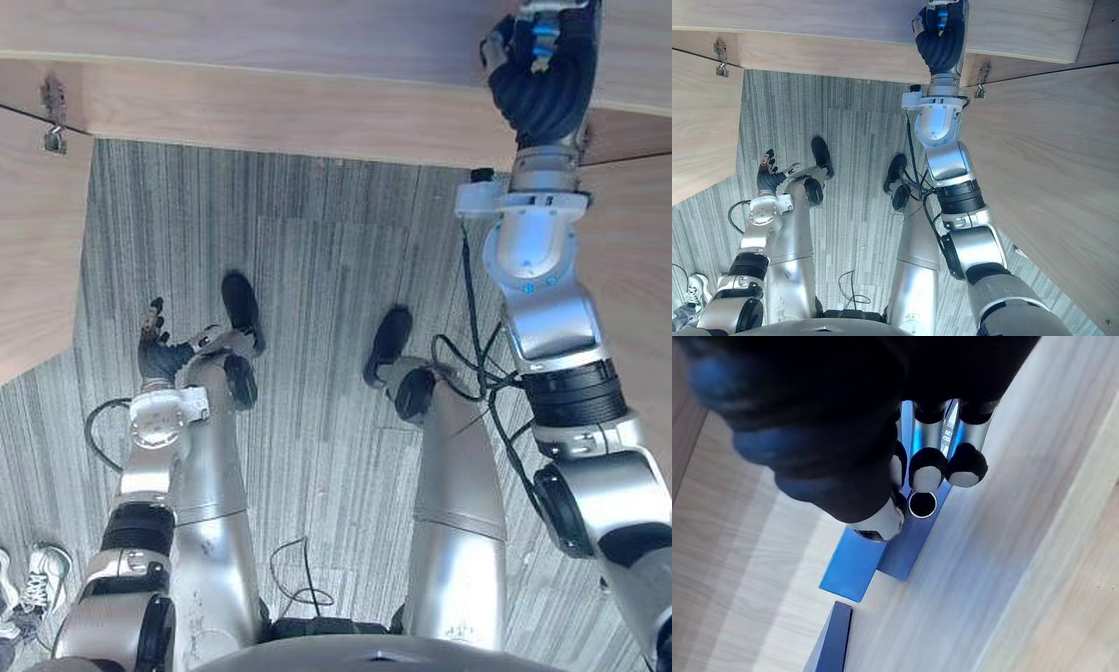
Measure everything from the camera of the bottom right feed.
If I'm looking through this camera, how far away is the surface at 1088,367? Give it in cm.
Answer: Seen from the camera, the surface at 1088,367 lies at a depth of 11.5 centimeters.
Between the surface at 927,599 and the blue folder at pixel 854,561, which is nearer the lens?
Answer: Checking the blue folder at pixel 854,561 against the surface at 927,599, the one with less depth is the surface at 927,599.
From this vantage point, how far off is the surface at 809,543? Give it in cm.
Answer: The range from the camera to the surface at 809,543 is 43.1 centimeters.
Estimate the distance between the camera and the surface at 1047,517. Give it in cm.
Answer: Measured from the camera, the surface at 1047,517 is 10.2 centimeters away.
